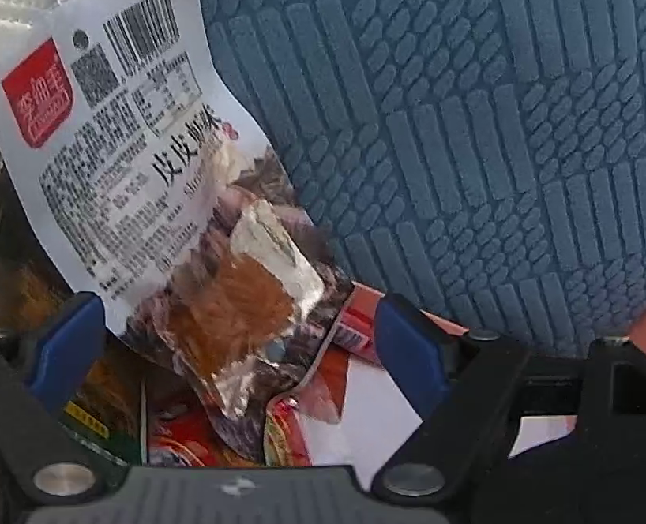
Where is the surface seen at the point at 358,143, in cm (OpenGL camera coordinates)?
(1.6, 5.4, -26.5)

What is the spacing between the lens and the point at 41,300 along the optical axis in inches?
6.74

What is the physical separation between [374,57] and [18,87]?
146 mm

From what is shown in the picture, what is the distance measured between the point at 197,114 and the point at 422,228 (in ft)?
0.429

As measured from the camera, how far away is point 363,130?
0.261 m

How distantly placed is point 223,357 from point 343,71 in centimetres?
12.8

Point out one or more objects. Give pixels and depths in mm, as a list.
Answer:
- white packet (131, 114): 194 mm

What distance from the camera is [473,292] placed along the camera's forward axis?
0.328 meters

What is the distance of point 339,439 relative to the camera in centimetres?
27.5

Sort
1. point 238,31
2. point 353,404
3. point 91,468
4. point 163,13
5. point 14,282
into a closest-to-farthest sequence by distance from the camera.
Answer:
point 91,468 → point 14,282 → point 163,13 → point 238,31 → point 353,404

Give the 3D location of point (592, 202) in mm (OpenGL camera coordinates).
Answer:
(143, 26, -288)

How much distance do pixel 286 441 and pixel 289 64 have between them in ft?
0.531

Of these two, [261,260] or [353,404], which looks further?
[353,404]

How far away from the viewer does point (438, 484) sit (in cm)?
6.3

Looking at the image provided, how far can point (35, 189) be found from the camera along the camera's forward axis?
0.159 m

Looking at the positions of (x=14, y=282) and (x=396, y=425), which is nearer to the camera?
(x=14, y=282)

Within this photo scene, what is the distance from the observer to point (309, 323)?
0.869ft

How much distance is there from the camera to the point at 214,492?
2.39 inches
